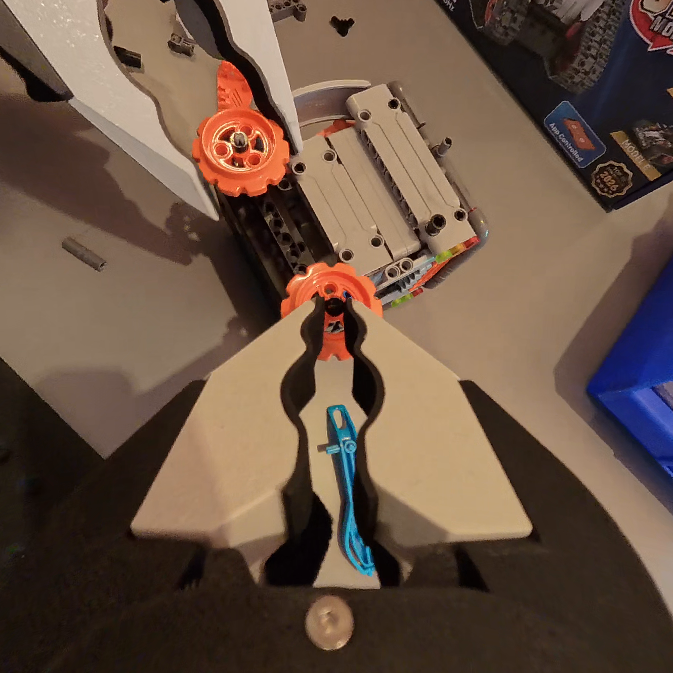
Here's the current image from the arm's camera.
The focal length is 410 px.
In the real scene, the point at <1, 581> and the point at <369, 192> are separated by 24.5 cm, point to point.
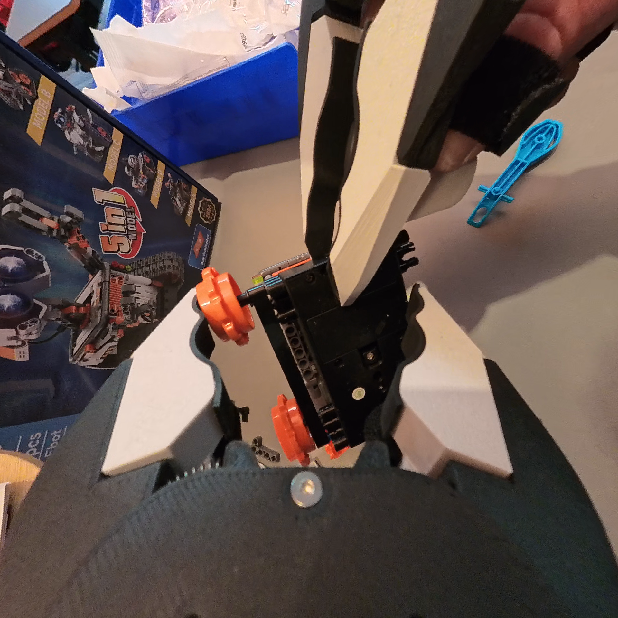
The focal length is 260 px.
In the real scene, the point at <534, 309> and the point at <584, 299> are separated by 3.1 cm, point to point.
